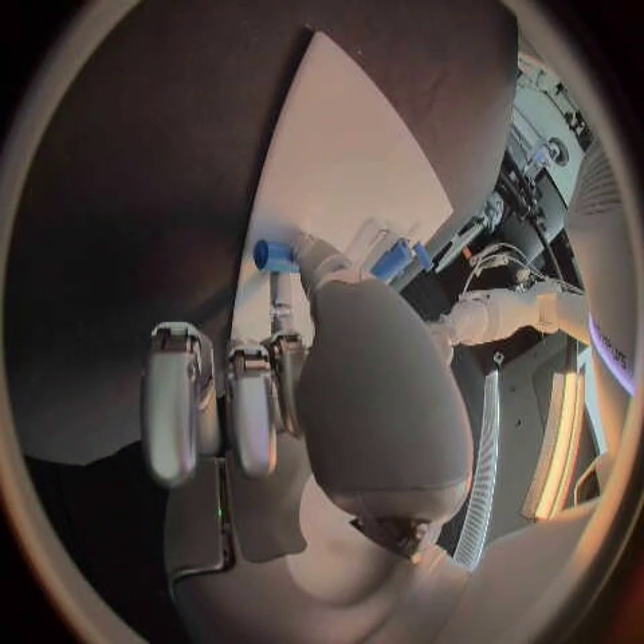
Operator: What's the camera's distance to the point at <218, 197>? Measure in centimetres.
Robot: 7 cm
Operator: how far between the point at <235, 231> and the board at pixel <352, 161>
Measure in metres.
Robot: 0.08 m
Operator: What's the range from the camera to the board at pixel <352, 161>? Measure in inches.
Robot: 4 in
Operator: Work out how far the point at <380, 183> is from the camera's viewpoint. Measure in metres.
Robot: 0.12 m
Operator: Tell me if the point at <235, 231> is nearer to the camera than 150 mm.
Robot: Yep
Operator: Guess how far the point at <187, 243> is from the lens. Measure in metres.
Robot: 0.08 m
